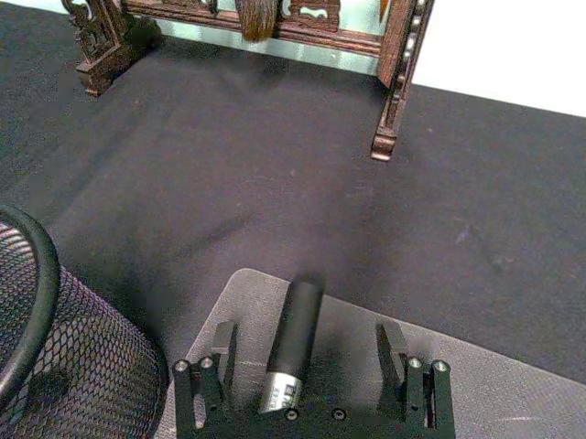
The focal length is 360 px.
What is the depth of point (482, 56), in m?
0.273
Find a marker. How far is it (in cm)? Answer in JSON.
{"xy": [293, 343], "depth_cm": 16.3}
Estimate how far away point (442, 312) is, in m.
0.190
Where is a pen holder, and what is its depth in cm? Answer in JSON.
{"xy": [92, 385], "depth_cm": 11.8}
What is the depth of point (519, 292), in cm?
19.5
